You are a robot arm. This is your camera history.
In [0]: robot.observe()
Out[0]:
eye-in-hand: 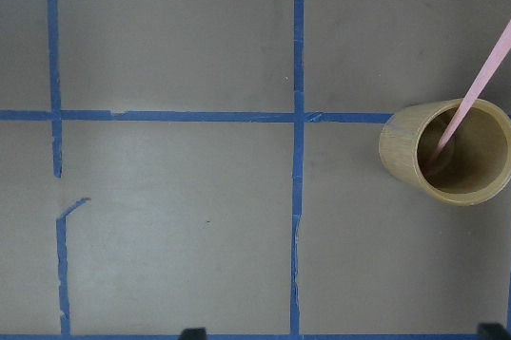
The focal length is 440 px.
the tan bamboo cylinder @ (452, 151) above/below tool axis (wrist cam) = Up by 5.0 cm.
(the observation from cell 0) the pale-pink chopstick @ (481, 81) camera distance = 29.8 cm.
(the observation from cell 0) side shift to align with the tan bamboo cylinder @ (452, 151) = Right by 13.4 cm.
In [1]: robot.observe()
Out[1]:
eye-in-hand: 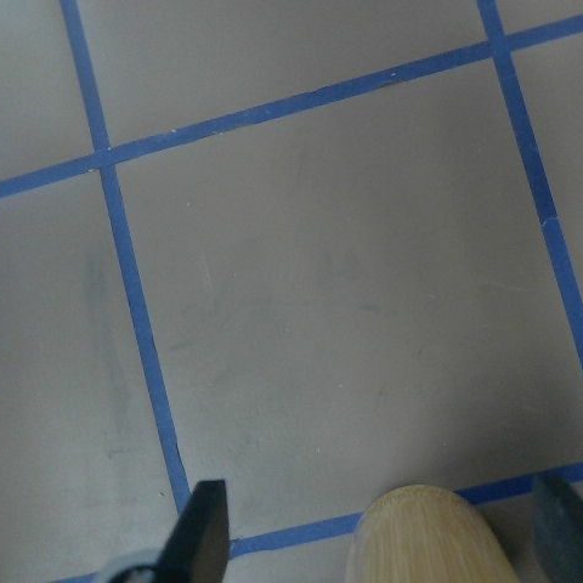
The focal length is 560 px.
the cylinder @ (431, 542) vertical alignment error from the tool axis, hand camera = Down by 5.7 cm.
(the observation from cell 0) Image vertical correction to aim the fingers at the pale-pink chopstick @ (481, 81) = Up.
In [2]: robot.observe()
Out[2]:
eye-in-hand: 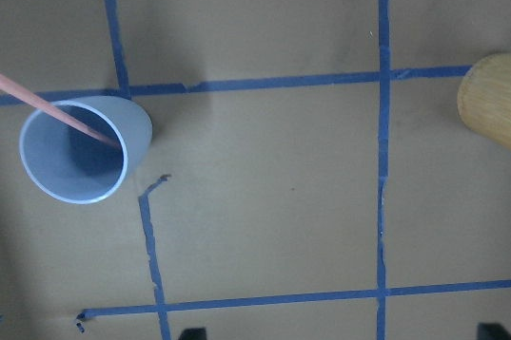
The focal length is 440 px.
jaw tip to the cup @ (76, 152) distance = 31.7 cm.
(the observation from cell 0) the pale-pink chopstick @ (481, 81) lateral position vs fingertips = Right by 10.5 cm.
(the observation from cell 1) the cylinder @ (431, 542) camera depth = 23.9 cm.
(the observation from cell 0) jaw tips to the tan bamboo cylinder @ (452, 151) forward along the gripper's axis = 29.5 cm.
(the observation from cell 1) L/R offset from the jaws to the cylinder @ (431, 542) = Right by 2.9 cm.
